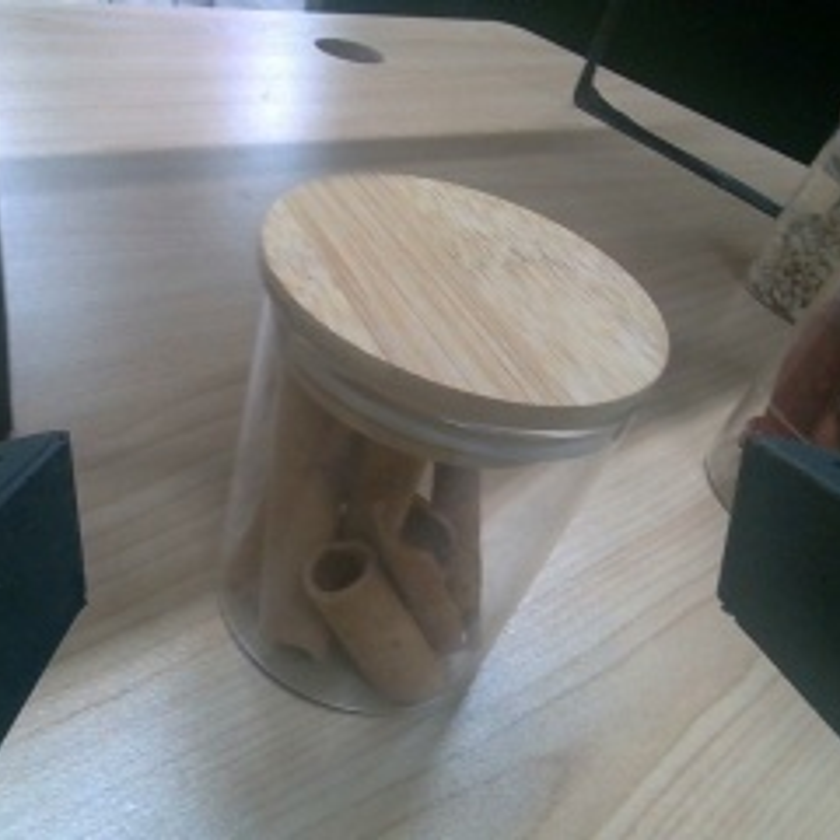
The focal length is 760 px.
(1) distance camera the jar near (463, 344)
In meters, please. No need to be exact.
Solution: 0.11 m
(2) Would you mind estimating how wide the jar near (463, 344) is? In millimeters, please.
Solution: 58 mm
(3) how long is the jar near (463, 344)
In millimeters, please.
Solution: 99 mm
